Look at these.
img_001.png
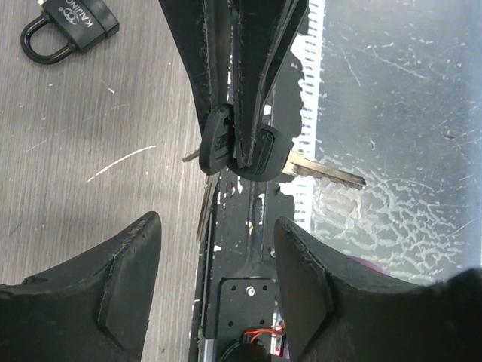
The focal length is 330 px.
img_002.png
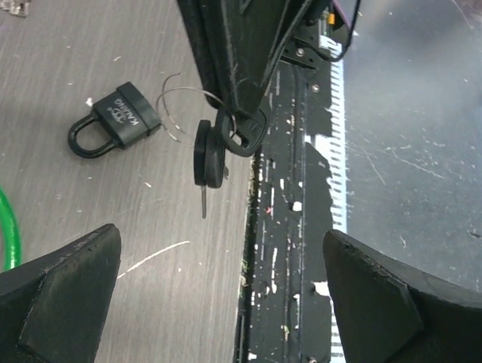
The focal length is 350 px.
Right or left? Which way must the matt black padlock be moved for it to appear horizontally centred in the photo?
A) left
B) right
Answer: B
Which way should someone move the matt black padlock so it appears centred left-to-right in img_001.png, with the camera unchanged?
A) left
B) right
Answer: B
